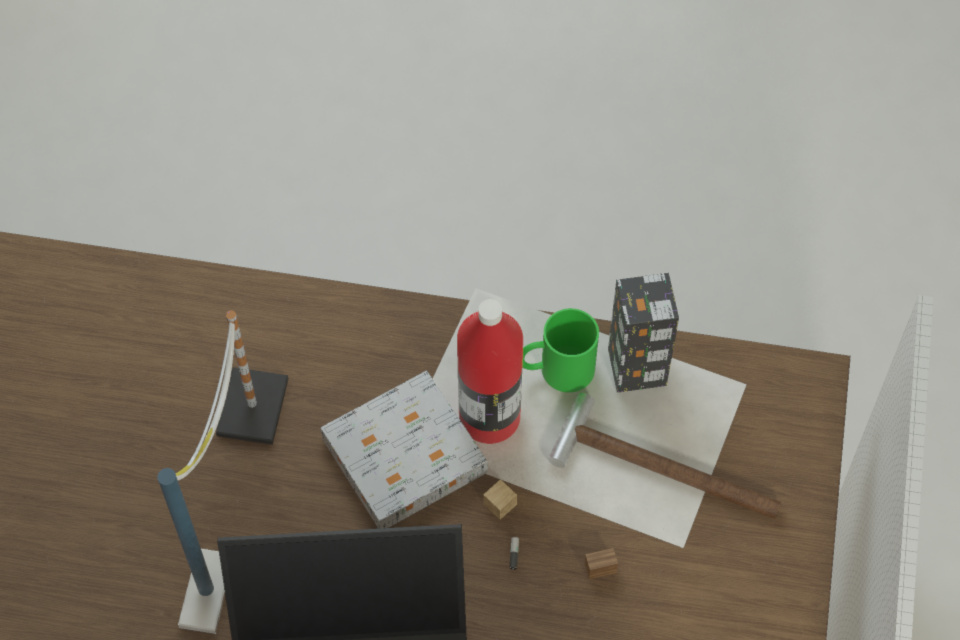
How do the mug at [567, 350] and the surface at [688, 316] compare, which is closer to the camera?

the mug at [567, 350]

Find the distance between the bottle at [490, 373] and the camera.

2.53 m

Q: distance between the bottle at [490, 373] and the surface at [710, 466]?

0.38 m

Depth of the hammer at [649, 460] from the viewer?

2.68 m

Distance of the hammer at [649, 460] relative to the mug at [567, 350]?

0.22 m

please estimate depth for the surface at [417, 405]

2.71 m

